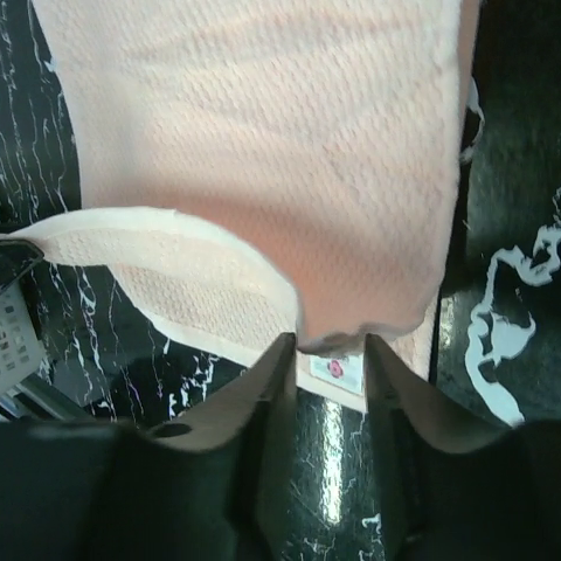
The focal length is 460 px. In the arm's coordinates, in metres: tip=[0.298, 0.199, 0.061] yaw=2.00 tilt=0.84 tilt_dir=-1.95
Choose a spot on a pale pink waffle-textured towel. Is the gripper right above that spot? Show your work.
Pale pink waffle-textured towel: at (267, 145)
Spot straight below the gripper: (394, 309)
Error right in the picture ≈ -0.064 m
Error up in the picture ≈ 0.062 m
Picture right, in the arm's axes = (cos(yaw), sin(yaw)) = (cos(2.00), sin(2.00)) = (-0.416, 0.909)
Picture up, in the arm's axes = (-sin(yaw), cos(yaw)) = (-0.909, -0.416)
Move = error right × picture right + error up × picture up = -0.064 × (-0.416, 0.909) + 0.062 × (-0.909, -0.416) = (-0.030, -0.084) m
Goal = tip + move = (0.298, 0.199) + (-0.030, -0.084) = (0.268, 0.115) m
Length of the move = √((-0.030)² + (-0.084)²) = 0.089 m
Lined up (within 0.02 m)? 0.089 ≥ 0.02, so no
